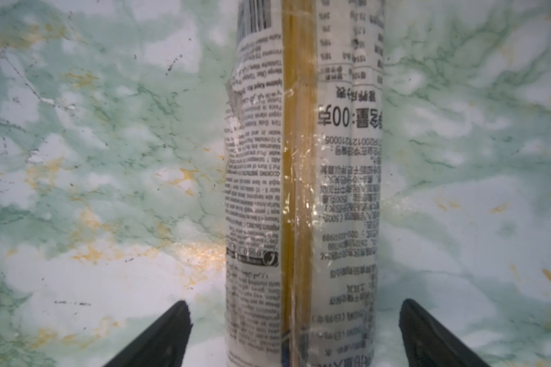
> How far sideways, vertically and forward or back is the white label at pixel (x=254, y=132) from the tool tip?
Relative to the gripper's fingertips, the white label at pixel (x=254, y=132) is positioned 1.5 cm to the left, 6.7 cm up and 3.2 cm forward.
